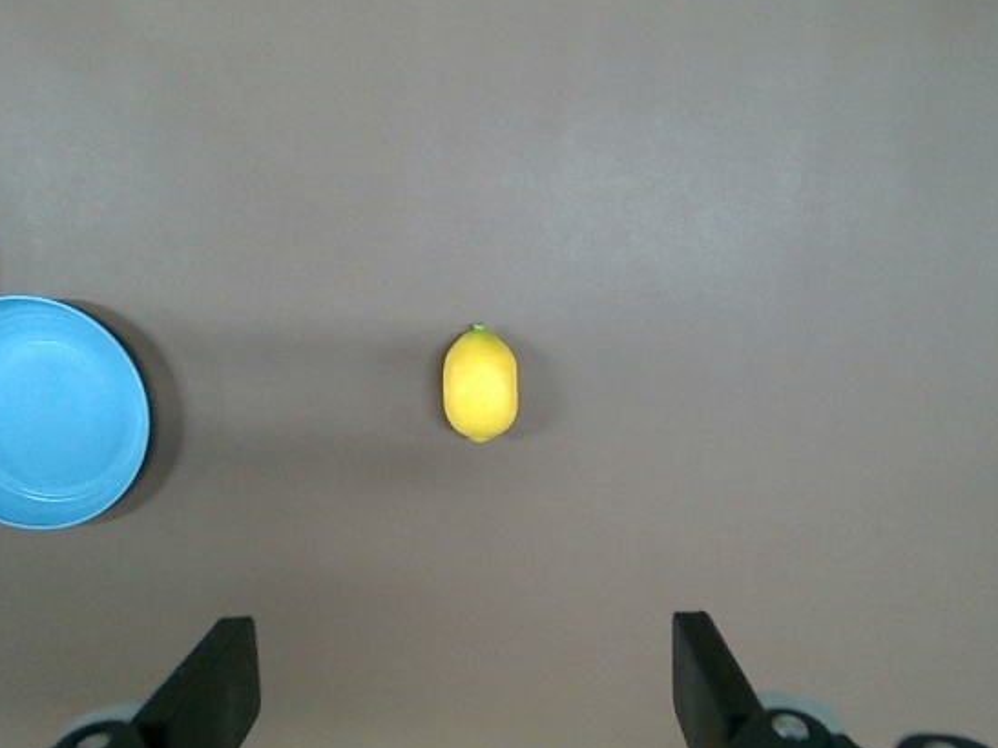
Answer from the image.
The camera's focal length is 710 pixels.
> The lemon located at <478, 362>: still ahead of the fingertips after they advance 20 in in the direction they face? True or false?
false
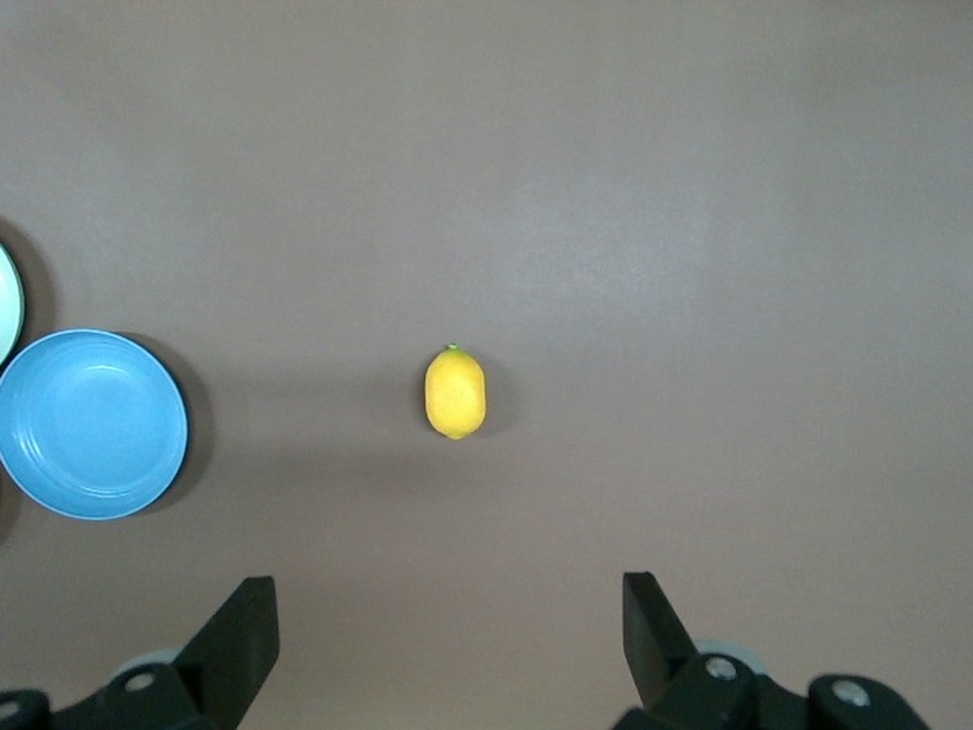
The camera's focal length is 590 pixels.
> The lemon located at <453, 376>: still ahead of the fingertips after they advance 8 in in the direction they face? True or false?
true
